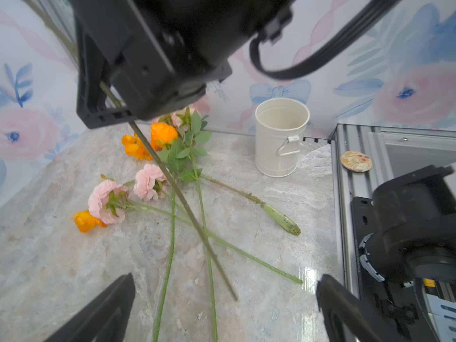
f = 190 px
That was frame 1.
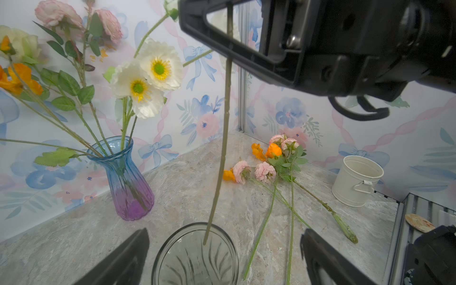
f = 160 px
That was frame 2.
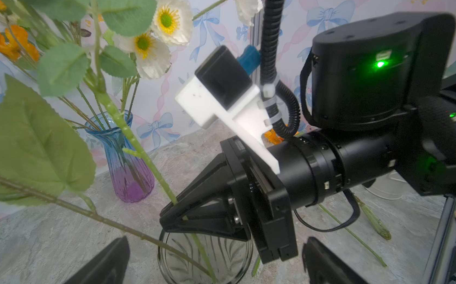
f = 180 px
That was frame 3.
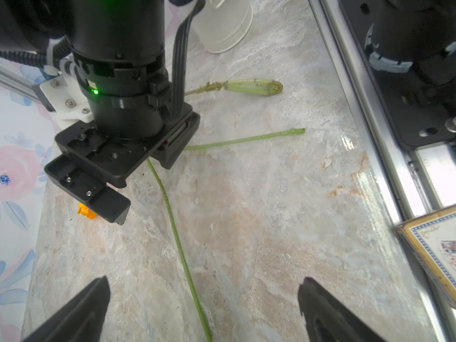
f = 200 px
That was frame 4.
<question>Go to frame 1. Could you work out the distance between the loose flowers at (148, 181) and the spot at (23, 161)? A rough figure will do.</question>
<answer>0.38 meters</answer>
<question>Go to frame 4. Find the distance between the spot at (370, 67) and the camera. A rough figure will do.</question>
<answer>0.23 meters</answer>
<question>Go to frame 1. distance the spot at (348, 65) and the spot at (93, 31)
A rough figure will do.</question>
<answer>0.46 meters</answer>
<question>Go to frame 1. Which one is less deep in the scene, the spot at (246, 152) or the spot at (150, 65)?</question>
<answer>the spot at (150, 65)</answer>
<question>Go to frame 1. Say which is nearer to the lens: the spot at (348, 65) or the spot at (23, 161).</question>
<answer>the spot at (348, 65)</answer>
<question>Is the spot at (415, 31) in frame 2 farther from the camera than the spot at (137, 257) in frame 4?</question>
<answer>nope</answer>
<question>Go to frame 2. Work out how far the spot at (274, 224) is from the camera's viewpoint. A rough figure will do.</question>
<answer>0.45 meters</answer>
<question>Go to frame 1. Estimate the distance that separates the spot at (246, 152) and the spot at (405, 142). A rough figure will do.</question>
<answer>0.35 meters</answer>
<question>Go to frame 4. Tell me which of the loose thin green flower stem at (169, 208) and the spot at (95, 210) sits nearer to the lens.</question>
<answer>the spot at (95, 210)</answer>
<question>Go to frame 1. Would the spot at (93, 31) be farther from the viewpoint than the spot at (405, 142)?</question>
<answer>nope</answer>
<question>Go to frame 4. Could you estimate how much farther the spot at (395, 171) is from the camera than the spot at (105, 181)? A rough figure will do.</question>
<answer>0.07 meters</answer>
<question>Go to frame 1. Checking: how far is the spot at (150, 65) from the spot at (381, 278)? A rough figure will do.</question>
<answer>0.35 meters</answer>
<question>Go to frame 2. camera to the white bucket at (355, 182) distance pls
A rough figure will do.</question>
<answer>0.45 meters</answer>
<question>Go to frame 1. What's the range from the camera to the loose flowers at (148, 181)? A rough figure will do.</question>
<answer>0.37 meters</answer>
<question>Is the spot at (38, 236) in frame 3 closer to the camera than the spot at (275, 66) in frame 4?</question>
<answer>nope</answer>
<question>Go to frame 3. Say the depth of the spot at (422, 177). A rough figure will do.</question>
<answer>0.15 meters</answer>
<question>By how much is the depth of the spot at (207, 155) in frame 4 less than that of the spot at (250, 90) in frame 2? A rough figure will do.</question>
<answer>0.56 meters</answer>
